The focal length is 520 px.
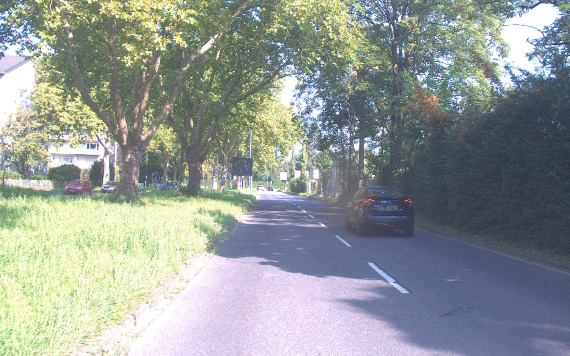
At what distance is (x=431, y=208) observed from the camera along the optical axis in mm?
20773

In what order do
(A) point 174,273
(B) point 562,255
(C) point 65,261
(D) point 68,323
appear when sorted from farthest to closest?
(B) point 562,255 → (A) point 174,273 → (C) point 65,261 → (D) point 68,323

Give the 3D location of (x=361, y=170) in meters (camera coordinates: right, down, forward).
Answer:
(5.48, -0.52, 37.76)

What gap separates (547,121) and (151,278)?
30.7 feet

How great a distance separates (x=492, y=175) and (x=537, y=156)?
2.41 metres

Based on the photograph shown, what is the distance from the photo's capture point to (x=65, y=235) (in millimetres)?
9142

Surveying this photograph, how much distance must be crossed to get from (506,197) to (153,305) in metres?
10.6

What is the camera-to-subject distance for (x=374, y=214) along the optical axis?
15542 mm

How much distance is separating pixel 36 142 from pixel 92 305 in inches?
2123

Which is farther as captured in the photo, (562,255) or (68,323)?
(562,255)

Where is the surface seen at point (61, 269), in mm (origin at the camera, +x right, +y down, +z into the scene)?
(-2673, 1038, 6272)

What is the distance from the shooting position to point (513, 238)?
41.7ft

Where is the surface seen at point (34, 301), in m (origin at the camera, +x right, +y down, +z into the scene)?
(-2.43, 1.14, 5.09)

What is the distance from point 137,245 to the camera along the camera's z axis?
8378 mm

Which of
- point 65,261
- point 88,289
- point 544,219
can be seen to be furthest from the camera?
point 544,219

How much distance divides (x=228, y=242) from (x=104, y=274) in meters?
7.73

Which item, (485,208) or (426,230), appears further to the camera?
(426,230)

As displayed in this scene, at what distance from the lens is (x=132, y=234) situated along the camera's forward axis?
32.2ft

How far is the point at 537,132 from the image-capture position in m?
12.0

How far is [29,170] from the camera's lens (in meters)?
66.6

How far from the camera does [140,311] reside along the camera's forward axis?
6.17 meters

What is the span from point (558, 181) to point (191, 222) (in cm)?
899

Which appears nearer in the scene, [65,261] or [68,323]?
[68,323]
